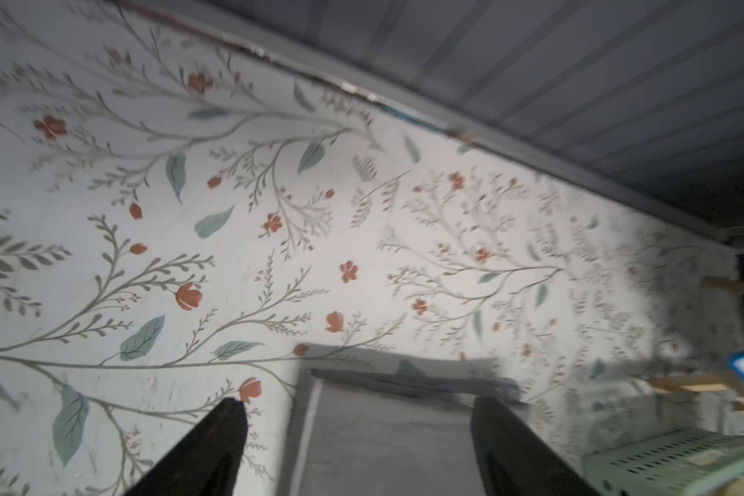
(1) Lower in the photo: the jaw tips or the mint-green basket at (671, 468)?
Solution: the mint-green basket at (671, 468)
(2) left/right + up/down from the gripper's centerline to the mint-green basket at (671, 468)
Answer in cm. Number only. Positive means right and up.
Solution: [31.2, -22.2]
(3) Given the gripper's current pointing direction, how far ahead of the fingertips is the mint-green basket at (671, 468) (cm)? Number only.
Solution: 9.7
